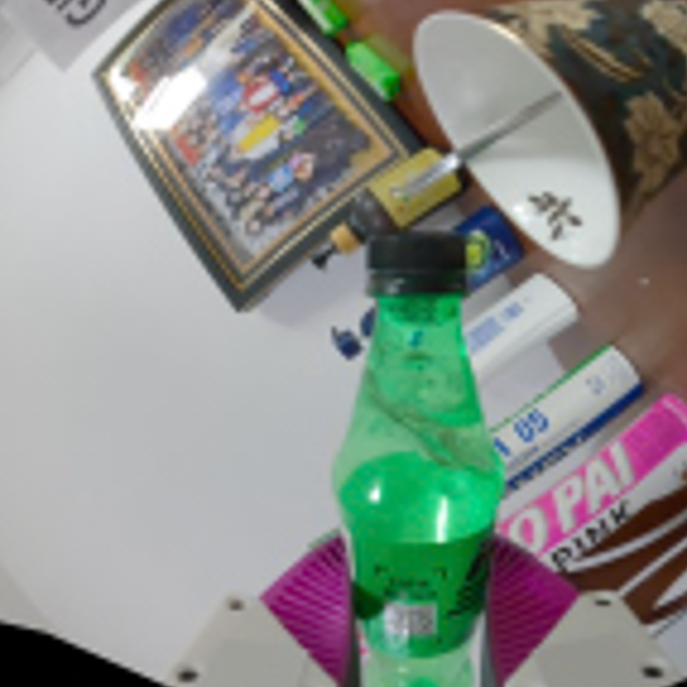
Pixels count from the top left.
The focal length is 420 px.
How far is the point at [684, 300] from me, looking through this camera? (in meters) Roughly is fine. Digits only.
0.20
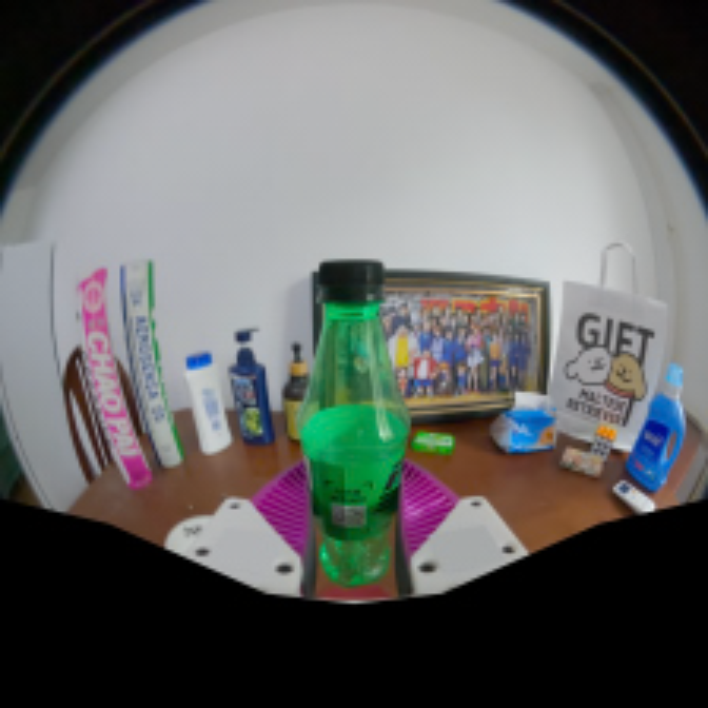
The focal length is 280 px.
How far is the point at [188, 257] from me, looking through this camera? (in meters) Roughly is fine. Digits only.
0.61
